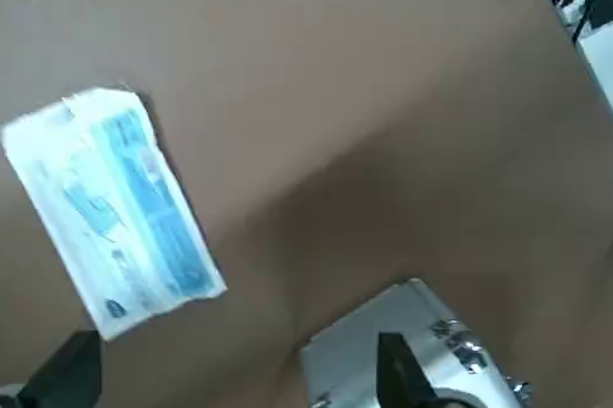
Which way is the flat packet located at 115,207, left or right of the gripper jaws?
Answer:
The flat packet located at 115,207? left.
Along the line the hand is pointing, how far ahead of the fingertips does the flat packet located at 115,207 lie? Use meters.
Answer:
0.318m.
